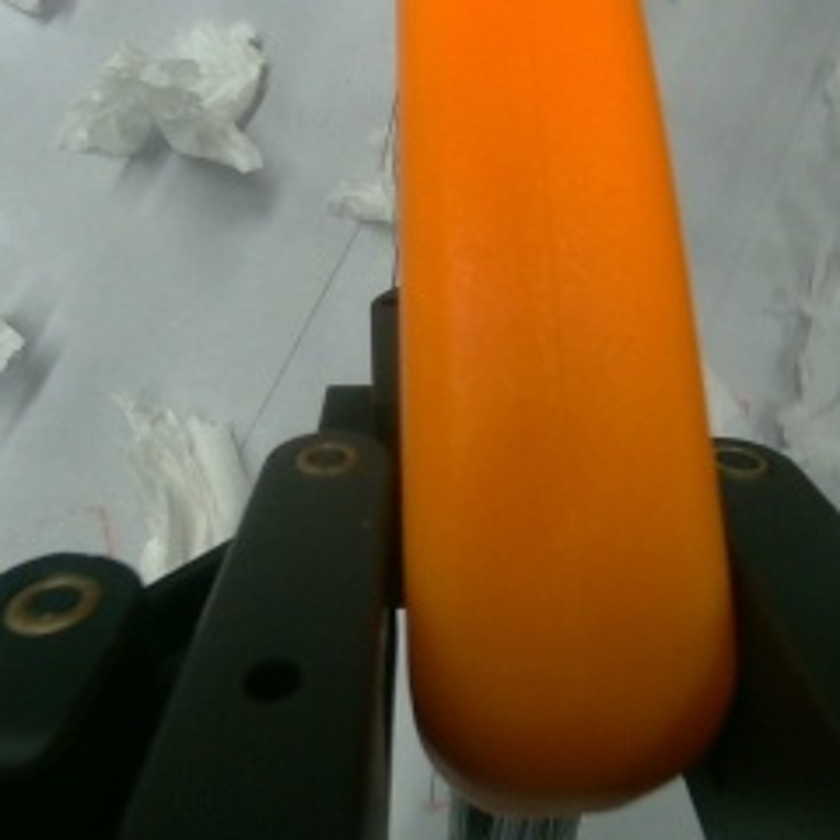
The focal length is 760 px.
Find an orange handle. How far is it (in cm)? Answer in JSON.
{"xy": [568, 600], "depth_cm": 6.7}
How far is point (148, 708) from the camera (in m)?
0.066
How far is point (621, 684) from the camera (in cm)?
6.5
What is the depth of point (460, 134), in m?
0.080
